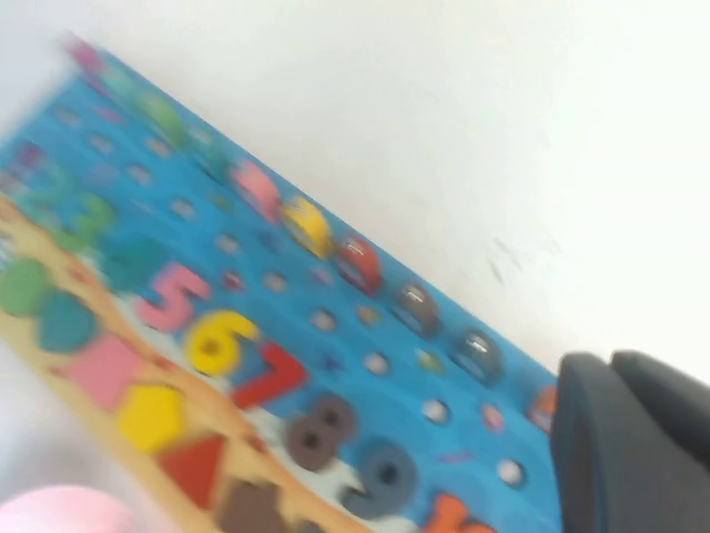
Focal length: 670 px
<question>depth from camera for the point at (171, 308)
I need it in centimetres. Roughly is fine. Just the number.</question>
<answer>39</answer>
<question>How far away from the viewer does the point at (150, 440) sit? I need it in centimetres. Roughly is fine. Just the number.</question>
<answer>36</answer>
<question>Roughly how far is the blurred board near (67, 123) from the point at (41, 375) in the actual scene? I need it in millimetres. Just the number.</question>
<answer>174</answer>
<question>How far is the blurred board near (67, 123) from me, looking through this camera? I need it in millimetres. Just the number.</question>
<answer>456</answer>
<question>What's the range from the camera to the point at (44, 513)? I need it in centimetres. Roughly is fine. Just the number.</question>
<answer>35</answer>
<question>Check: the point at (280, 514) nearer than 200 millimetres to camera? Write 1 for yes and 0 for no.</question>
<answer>0</answer>
